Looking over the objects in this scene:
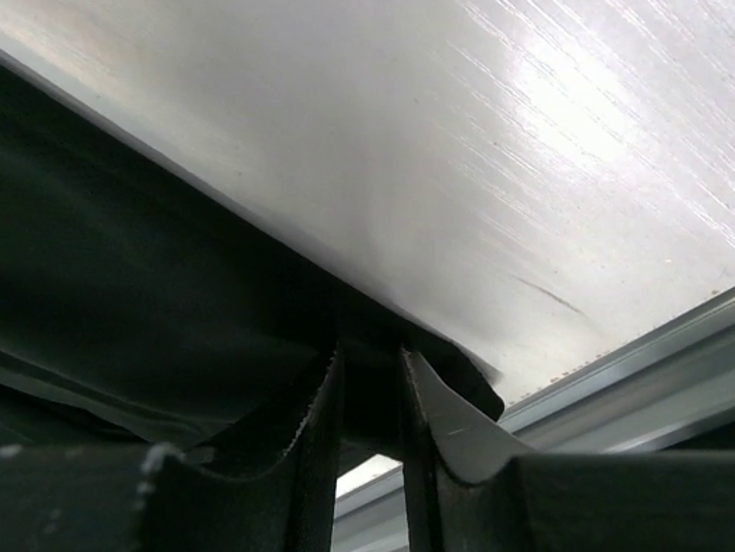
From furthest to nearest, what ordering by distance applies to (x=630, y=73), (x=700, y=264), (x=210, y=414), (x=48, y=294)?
(x=210, y=414)
(x=48, y=294)
(x=700, y=264)
(x=630, y=73)

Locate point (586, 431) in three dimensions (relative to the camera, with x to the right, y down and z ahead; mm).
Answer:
(77, 55, 189)

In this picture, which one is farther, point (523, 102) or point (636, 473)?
point (523, 102)

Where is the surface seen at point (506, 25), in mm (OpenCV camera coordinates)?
(23, -41, 91)

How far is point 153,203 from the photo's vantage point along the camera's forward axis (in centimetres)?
12.1

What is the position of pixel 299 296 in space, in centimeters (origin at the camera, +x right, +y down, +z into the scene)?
(-1.7, 0.5, 13.8)

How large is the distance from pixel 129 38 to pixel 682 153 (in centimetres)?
10.5

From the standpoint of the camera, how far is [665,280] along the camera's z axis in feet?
0.414

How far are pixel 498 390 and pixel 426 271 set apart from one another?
54 mm

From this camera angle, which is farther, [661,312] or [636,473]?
[661,312]

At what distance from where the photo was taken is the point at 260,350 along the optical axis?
149 mm

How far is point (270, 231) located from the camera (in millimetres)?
129

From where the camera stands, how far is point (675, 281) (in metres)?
0.126

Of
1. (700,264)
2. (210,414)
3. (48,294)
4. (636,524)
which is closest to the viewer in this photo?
(636,524)

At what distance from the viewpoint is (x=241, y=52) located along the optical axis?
0.324 ft

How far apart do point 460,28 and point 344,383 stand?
98mm

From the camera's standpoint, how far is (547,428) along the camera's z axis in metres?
0.197

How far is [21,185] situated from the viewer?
120 mm

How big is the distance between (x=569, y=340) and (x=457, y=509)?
0.321 ft

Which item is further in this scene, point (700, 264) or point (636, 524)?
point (700, 264)

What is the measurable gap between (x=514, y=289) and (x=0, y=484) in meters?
0.116

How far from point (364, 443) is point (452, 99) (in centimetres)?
11.6

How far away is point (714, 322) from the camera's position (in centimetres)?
15.5
